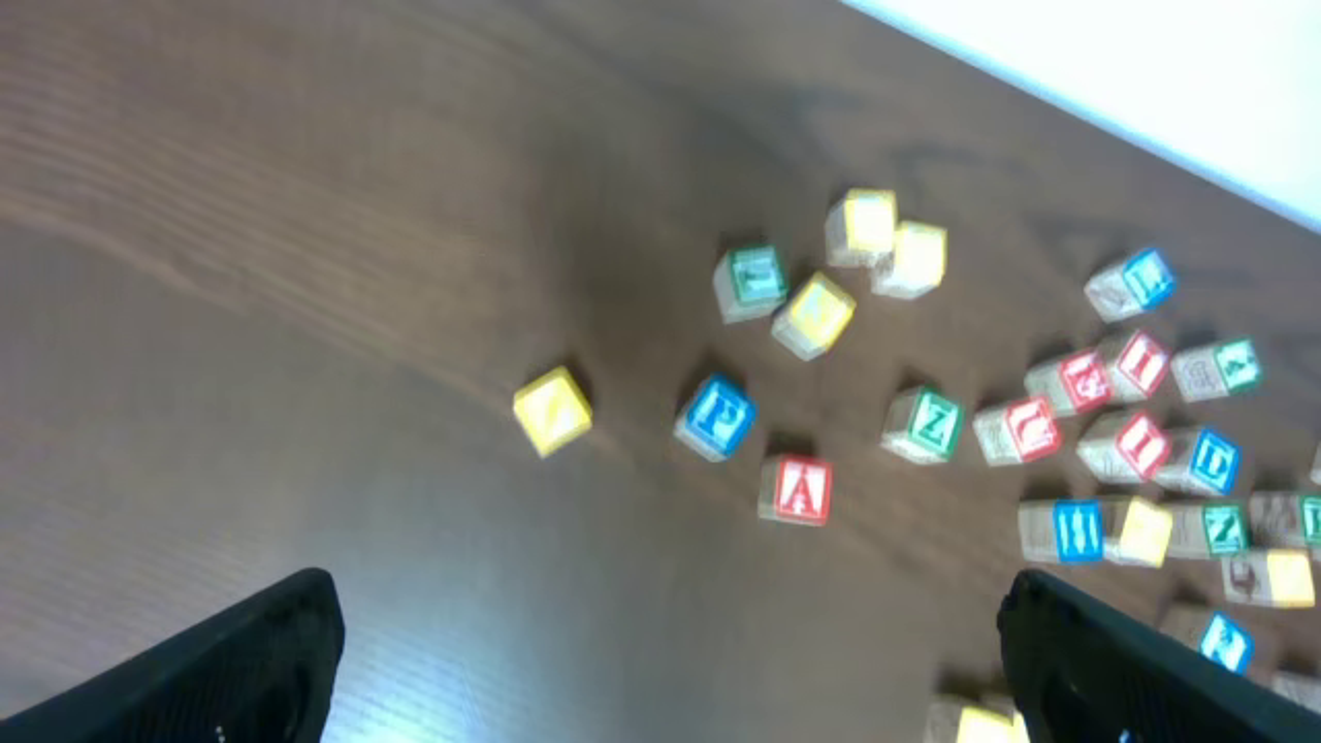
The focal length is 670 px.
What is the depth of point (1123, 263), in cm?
42.6
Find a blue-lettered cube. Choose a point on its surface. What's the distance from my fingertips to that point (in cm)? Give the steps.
Where the fingertips would meet: pixel (658, 610), depth ≈ 9.5 cm
Blue-lettered cube: pixel (717, 415), depth ≈ 35.3 cm
Ahead = object depth - fingertip depth = 35.3 - 9.5 = 25.8 cm
Right of the fingertips ≈ 2.8 cm
Down from the fingertips ≈ -1.1 cm
Straight-line distance = √(ahead² + right² + down²) = √(25.8² + 2.8² + (-1.1)²) = 26.0 cm
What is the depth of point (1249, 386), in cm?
42.4
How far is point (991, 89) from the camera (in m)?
0.466
